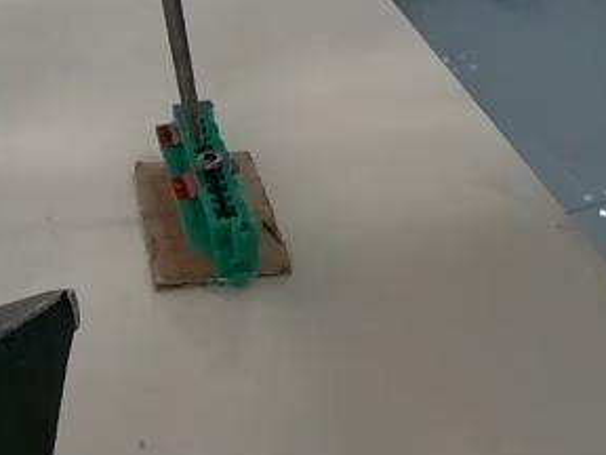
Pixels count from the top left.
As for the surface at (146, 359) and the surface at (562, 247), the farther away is the surface at (562, 247).
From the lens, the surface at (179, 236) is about 175 mm away.
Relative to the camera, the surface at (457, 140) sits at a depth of 212 mm.
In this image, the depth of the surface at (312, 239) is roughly 180 mm.
